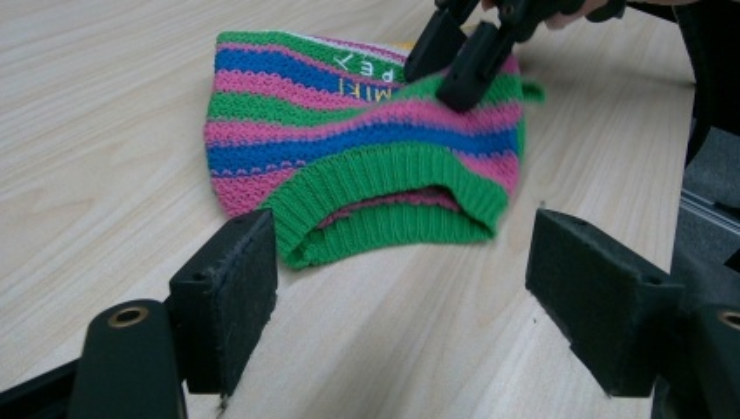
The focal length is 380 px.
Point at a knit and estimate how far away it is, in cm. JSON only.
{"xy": [376, 170], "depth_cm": 16.9}
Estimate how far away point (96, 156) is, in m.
0.18
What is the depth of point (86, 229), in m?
0.16
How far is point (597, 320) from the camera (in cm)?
7.5
